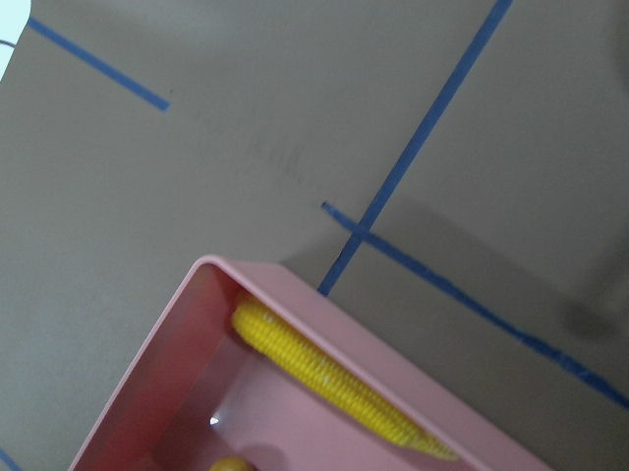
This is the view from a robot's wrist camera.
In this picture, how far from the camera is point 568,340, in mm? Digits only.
309

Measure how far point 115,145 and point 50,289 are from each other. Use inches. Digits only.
6.3

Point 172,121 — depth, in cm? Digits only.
40.7

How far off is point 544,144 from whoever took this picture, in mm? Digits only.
312

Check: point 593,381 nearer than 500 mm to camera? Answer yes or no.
Yes

